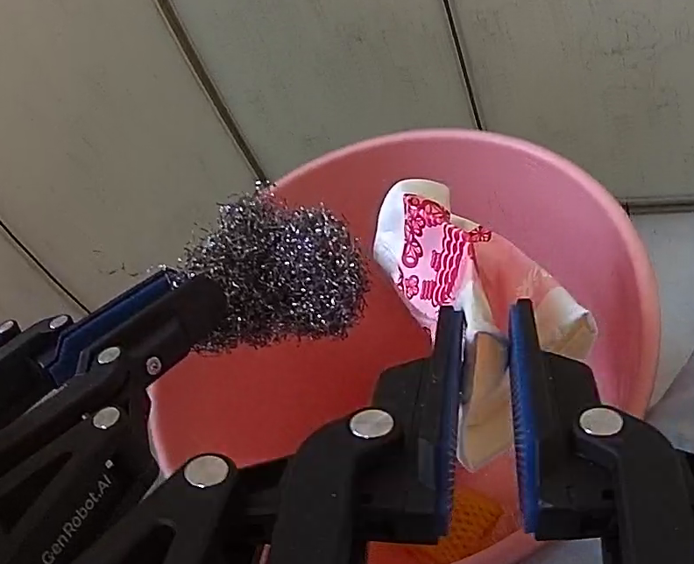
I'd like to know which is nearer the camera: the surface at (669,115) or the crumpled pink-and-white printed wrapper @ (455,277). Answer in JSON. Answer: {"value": "crumpled pink-and-white printed wrapper @ (455,277)"}
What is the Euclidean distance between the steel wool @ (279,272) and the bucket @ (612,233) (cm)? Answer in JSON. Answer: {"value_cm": 13}
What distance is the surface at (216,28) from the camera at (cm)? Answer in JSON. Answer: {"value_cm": 65}
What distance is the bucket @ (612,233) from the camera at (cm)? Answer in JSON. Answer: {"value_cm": 20}
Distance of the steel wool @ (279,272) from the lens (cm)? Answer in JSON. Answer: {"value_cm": 19}
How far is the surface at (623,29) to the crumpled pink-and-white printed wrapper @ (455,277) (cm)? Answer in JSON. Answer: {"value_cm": 49}
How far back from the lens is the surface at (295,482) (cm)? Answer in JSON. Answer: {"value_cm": 7}
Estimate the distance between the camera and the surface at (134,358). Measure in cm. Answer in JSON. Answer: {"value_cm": 14}
